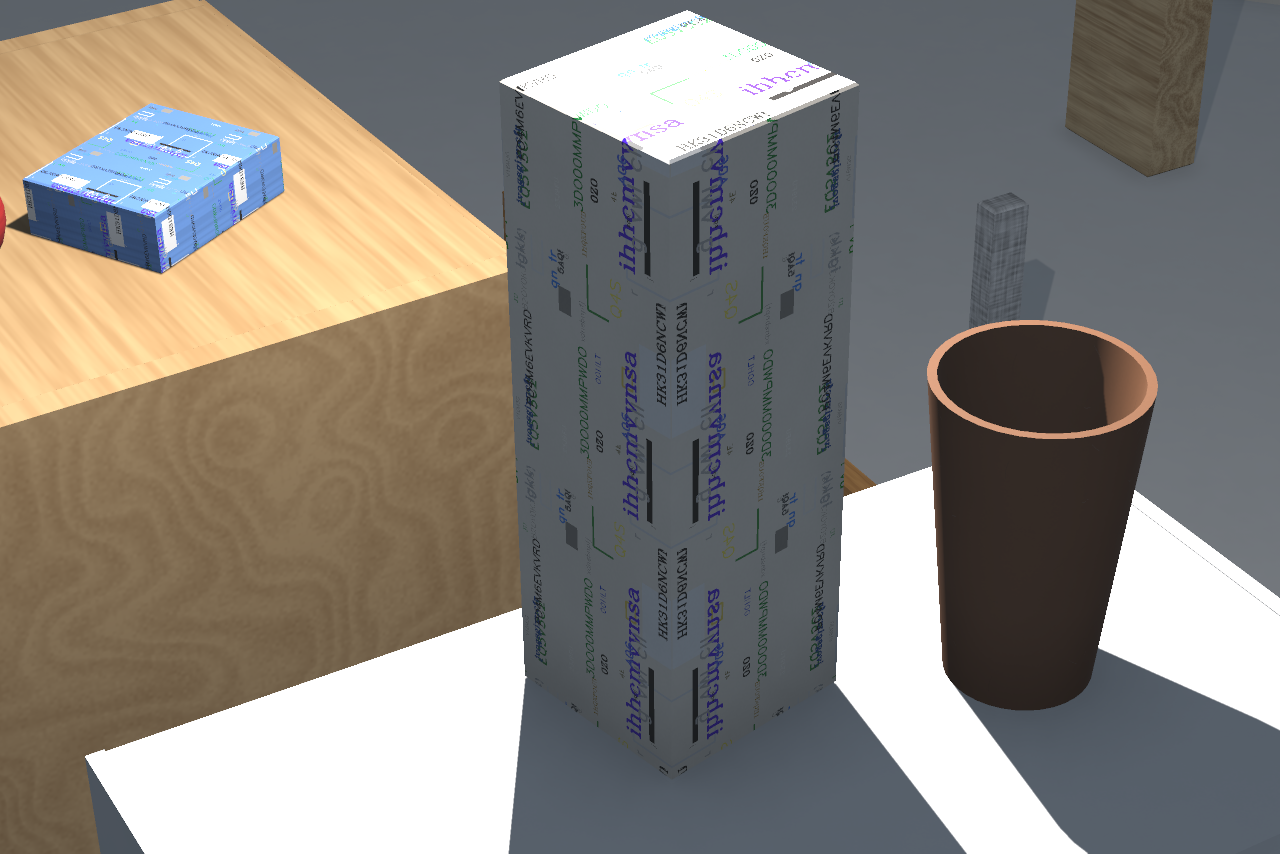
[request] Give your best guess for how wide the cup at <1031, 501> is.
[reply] 5.8cm.
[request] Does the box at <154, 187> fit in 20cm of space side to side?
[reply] Yes.
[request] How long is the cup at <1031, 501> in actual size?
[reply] 12.0cm.
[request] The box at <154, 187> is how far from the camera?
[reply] 114.5cm.
